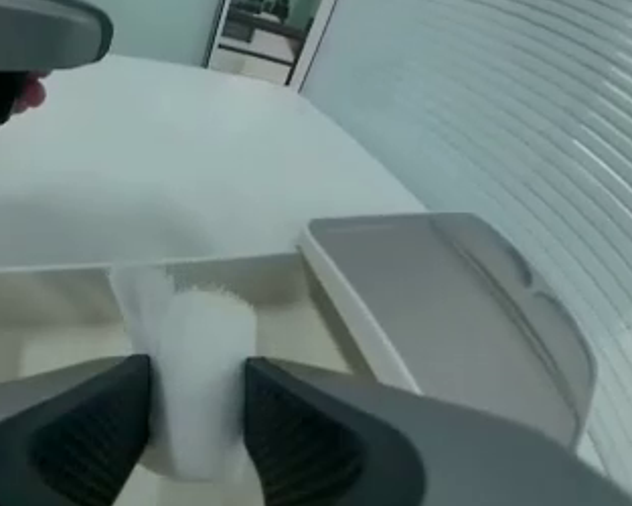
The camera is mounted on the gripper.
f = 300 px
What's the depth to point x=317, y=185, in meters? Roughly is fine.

0.40 meters

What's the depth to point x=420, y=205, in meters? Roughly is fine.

0.51 meters

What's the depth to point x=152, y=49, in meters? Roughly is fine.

1.11 meters

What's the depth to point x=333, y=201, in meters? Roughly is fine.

0.38 meters

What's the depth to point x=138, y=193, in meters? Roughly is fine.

0.23 meters

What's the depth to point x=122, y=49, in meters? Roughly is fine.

1.03 meters

